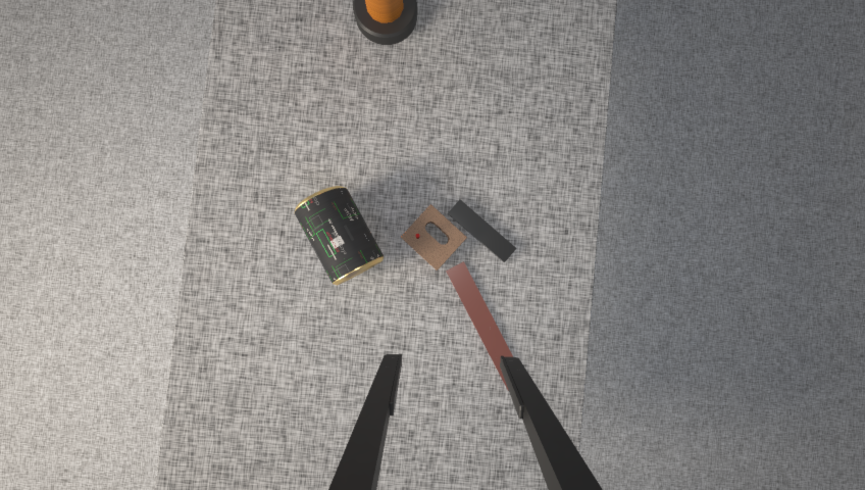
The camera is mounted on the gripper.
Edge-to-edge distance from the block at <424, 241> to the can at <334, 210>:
0.032m
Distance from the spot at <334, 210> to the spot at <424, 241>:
0.126m
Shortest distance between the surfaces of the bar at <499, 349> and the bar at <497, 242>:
0.036m
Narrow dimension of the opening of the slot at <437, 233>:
0.016m
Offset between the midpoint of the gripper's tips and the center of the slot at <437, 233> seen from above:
0.076m
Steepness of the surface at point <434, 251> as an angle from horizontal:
0°
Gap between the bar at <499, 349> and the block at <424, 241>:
0.010m
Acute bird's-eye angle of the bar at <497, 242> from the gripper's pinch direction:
39°
